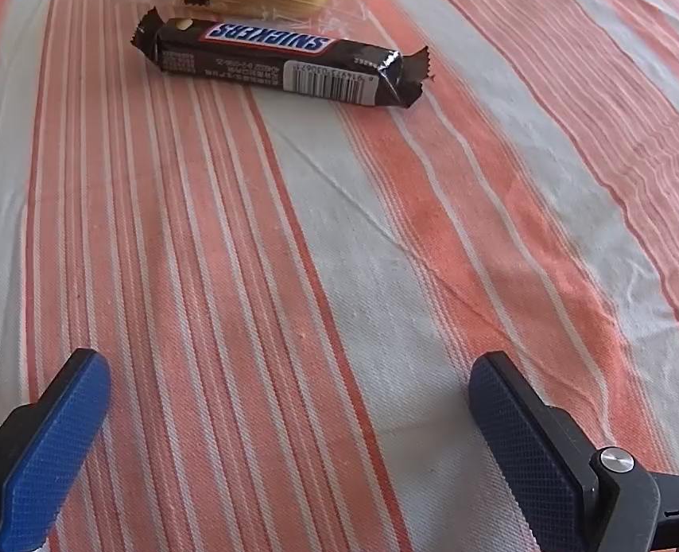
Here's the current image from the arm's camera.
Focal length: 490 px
Is point 298,126 more in the foreground than point 9,242?
A: Yes
B: No
B
At what distance from the camera does point 207,238 appear?
A: 13.4 cm
B: 7.0 cm
C: 3.7 cm
A
Checking: how far is point 360,38 from my camera right now?
A: 18.3 cm
B: 9.0 cm
A
depth of point 83,399
A: 9.4 cm
B: 75.2 cm
C: 37.6 cm
D: 18.8 cm
A
Let me know whether point 669,258 is farther from the camera than 8 cm.
A: No
B: Yes
B
What's the distance from my viewpoint to point 674,42?
A: 21.6 cm
B: 13.0 cm
A
